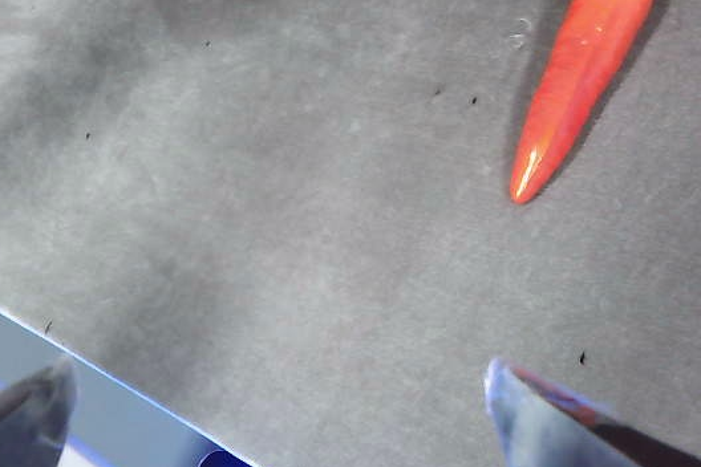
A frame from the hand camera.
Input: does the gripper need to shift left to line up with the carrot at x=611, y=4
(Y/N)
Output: N.
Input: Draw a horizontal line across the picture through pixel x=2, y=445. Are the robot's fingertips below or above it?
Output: Above.
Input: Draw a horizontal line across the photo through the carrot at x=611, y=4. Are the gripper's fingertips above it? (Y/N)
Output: N.
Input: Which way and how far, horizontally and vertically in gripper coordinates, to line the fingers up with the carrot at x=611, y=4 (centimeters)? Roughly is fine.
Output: right by 17 / up by 8
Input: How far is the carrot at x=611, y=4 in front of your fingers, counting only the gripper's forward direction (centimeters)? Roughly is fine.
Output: 23
